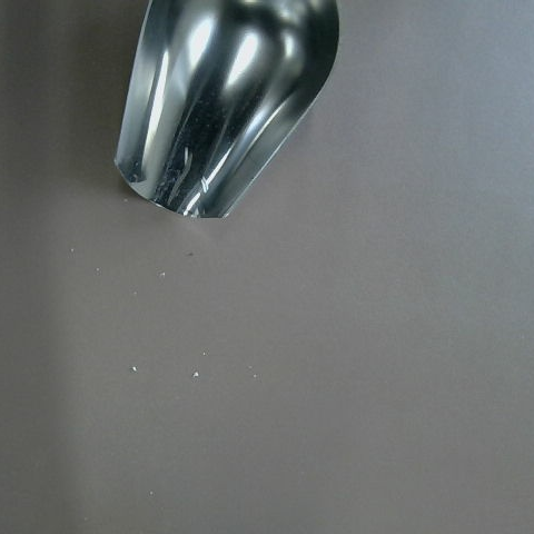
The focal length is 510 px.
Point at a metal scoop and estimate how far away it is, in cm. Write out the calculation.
Location: (229, 72)
Edge pixels: (130, 81), (301, 116)
Apparent span = √((301 − 130)² + (116 − 81)²) = 175 px
True span ≈ 9.2 cm
Depth = focal length × true span ÷ apparent span = 510 × 9.2 ÷ 175 = 26.8 cm
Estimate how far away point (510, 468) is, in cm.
36.3
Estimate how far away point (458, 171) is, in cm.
32.0
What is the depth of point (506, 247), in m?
0.332
